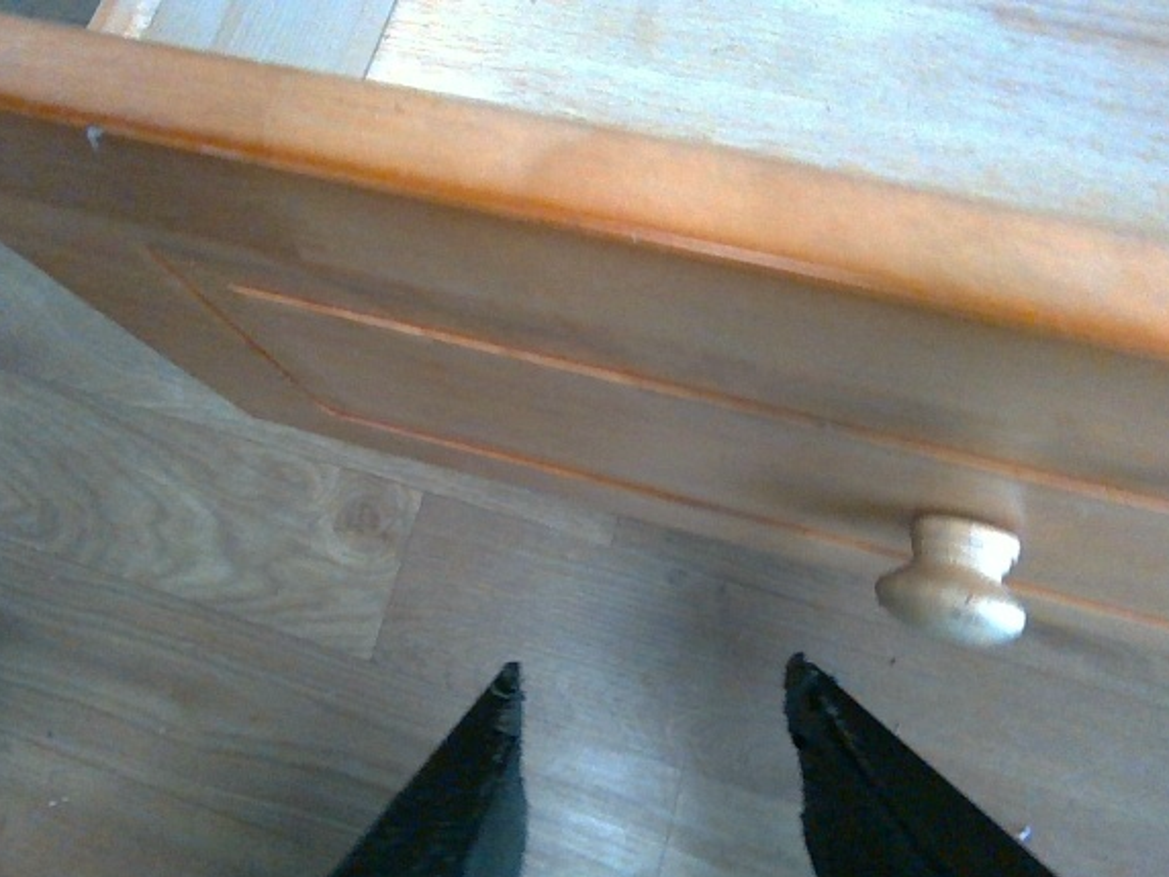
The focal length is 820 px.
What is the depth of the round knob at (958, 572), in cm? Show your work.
Actual span ≈ 2.2 cm
Edges: (940, 638), (974, 520)
Span in pixels = √((974 - 940)² + (638 - 520)²) = 123 px
Depth = focal length × actual span / span in pixels = 820 × 2.2 / 123 = 14.7 cm
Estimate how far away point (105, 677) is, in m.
0.50
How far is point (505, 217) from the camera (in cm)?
9.7
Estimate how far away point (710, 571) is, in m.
0.48
